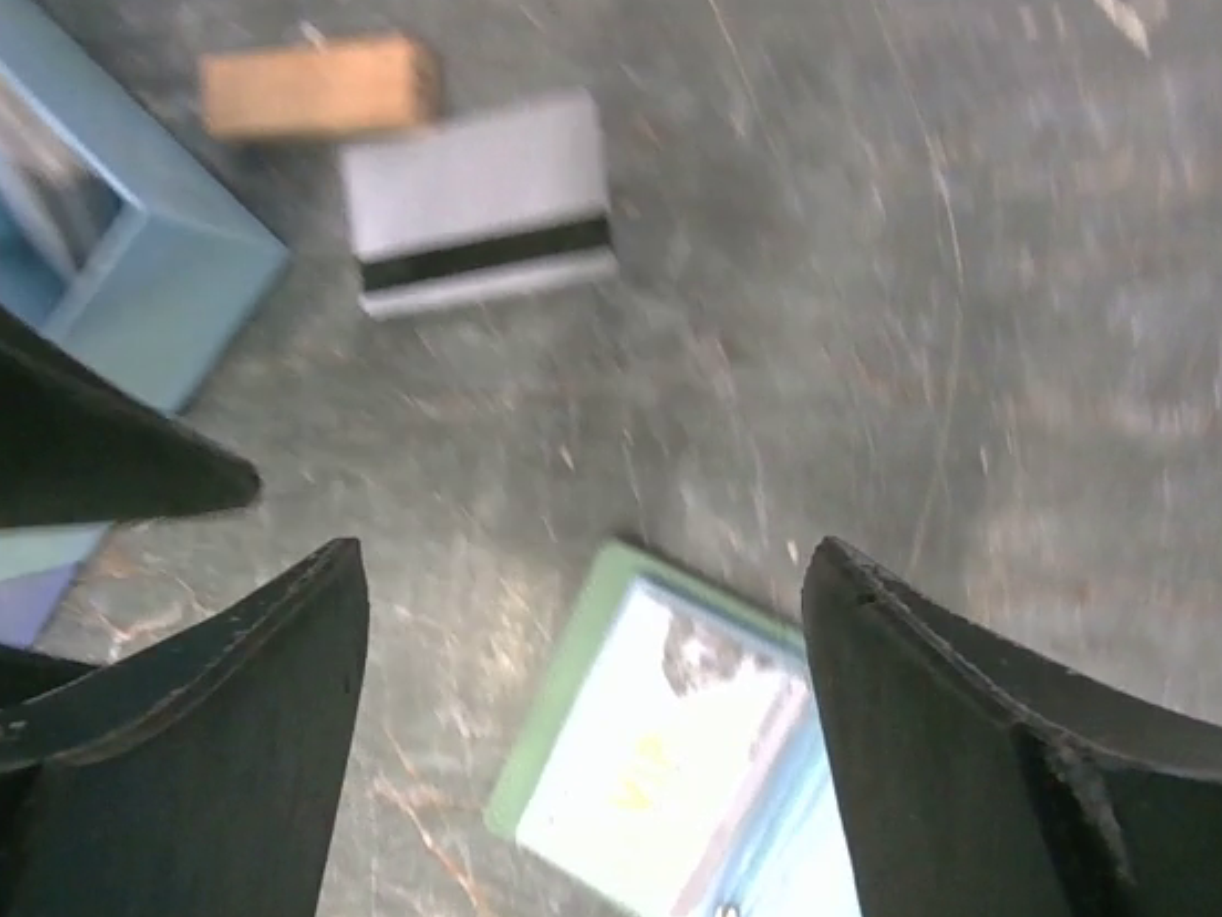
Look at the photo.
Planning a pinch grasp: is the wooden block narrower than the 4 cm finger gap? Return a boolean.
true

